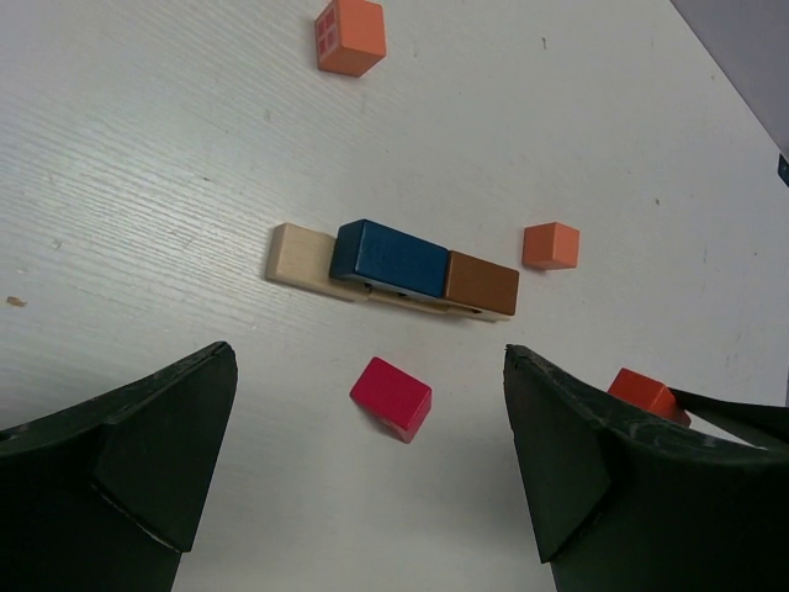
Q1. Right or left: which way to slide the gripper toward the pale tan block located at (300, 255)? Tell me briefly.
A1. Going by the photo, left.

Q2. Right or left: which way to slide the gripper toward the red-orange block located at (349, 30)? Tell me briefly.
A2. Going by the photo, left.

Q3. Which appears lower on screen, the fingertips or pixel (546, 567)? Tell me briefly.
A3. Pixel (546, 567) is lower in the frame.

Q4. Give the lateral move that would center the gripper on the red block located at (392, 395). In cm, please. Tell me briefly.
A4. About 0.9 cm right, I think.

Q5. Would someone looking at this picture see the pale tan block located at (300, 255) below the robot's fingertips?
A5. No.

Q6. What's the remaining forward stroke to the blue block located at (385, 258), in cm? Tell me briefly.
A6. Estimated 9.8 cm.

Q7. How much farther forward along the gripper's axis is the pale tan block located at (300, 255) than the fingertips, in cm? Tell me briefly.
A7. Roughly 10.3 cm ahead of the tips.

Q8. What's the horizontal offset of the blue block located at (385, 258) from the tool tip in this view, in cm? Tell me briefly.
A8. About 0.5 cm right.

